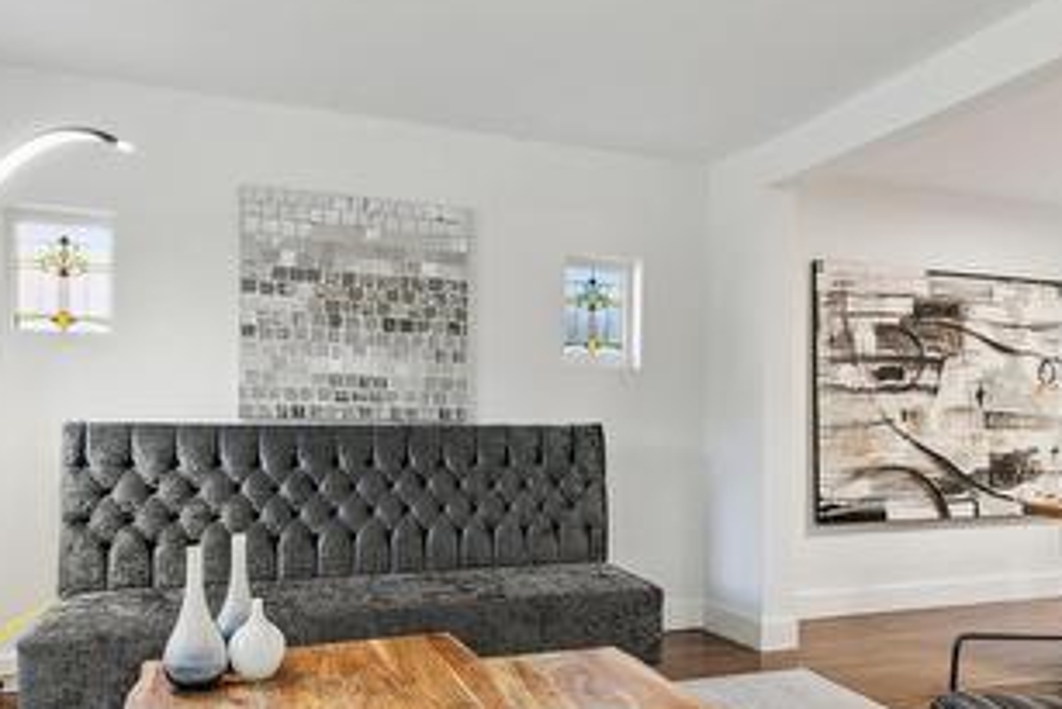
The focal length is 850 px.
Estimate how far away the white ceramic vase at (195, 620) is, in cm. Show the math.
Edge pixels: (186, 548), (213, 685)
True size ≈ 34.8 cm
Apparent size = sqrt((213 - 186)^2 + (685 - 548)^2) = 140 px
Distance = focal length * true size / apparent size = 850 * 34.8 / 140 = 211.3 cm
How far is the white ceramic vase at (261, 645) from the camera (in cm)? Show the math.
Edge pixels: (257, 598), (257, 682)
True size ≈ 21.6 cm
Apparent size = 682 - 598 = 84 px
Distance = focal length * true size / apparent size = 850 * 21.6 / 84 = 218.6 cm
